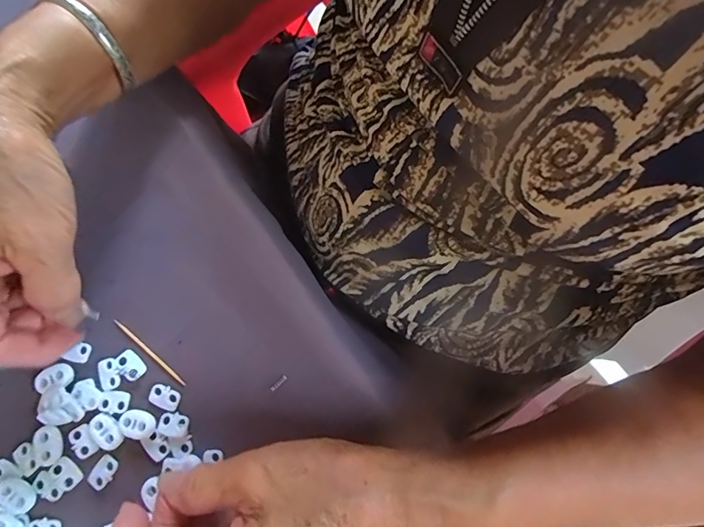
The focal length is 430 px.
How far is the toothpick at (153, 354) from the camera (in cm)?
26.4
